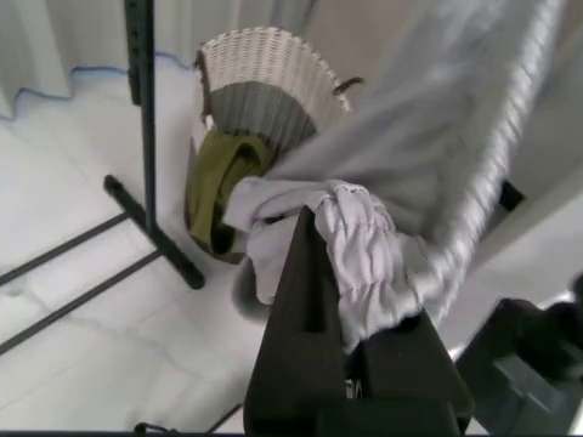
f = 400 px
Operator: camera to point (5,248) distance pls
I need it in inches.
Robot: Approximately 37.0 in.
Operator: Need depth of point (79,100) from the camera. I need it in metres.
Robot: Somewhere near 1.242 m.
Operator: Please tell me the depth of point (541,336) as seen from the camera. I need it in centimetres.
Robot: Around 49.6 cm.
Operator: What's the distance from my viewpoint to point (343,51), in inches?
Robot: Somewhere near 57.7 in.
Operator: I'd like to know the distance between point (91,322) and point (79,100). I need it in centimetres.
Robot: Roughly 73.1 cm in a straight line.
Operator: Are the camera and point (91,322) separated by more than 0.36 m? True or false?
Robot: true
